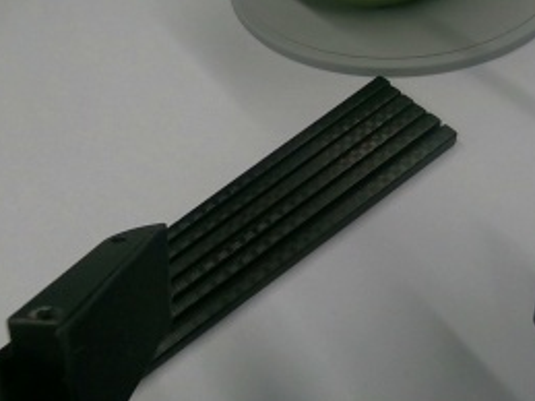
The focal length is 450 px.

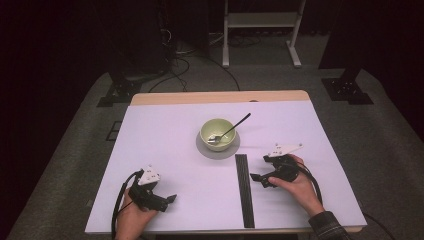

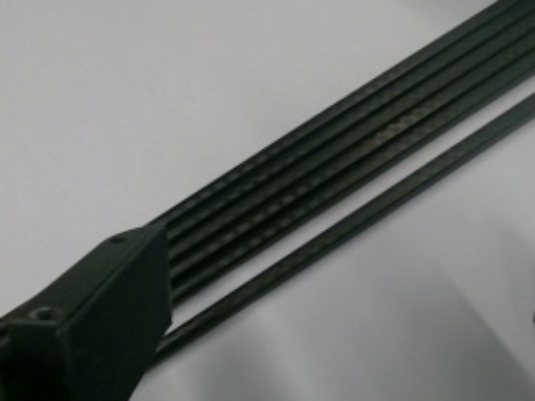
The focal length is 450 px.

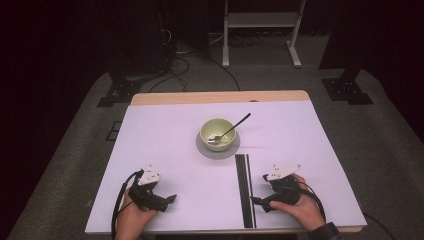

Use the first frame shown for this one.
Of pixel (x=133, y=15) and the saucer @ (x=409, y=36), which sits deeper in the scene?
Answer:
Pixel (x=133, y=15)
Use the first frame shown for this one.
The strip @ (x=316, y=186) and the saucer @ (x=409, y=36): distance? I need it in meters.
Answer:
0.082 m
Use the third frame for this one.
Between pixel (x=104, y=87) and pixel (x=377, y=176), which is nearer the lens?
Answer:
Pixel (x=377, y=176)
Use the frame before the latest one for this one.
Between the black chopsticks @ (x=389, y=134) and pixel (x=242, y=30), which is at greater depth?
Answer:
Pixel (x=242, y=30)
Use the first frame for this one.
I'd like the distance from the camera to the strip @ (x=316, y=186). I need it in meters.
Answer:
0.146 m
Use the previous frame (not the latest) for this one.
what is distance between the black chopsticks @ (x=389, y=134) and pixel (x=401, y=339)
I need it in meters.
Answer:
0.062 m
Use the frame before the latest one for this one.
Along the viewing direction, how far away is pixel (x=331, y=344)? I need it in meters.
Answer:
0.112 m
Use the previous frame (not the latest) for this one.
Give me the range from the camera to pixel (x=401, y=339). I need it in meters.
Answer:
0.109 m
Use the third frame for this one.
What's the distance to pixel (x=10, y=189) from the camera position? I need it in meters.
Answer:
0.151 m
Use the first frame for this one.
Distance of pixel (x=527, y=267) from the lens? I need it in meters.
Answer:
0.123 m
